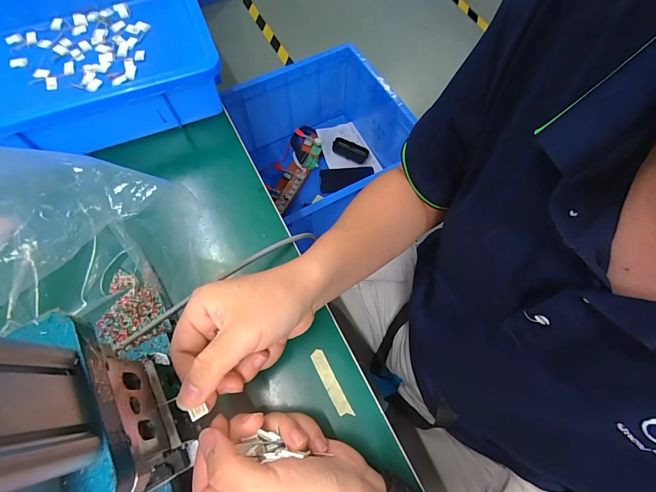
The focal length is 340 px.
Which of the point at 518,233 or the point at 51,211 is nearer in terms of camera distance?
the point at 518,233

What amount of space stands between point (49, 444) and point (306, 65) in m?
0.95

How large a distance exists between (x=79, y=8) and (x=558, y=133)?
63.9 centimetres

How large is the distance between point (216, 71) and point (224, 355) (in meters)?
0.30

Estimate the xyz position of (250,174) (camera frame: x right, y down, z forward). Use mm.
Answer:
(-90, -83, 395)

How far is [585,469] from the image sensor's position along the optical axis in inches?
9.74

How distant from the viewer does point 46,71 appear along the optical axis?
0.44 meters

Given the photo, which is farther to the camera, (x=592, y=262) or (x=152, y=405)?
(x=152, y=405)

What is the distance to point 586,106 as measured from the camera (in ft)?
0.59

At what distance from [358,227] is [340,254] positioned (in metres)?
0.04

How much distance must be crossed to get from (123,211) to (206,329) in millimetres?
192

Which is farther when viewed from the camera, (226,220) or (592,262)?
(226,220)

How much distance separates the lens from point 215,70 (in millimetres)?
360

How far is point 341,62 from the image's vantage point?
94.8 cm

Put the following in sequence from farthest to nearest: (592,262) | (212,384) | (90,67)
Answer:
(90,67), (212,384), (592,262)

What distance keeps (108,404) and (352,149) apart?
0.97 metres

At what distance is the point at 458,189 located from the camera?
0.32 meters

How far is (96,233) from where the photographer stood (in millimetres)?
353

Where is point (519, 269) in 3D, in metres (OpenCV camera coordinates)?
(0.139, 0.017, 0.247)

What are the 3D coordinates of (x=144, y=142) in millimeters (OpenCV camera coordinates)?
(-222, -125, 409)

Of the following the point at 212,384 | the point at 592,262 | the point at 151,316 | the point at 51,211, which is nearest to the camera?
the point at 592,262

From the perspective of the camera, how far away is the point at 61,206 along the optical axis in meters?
0.35

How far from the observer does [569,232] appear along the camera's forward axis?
0.586ft
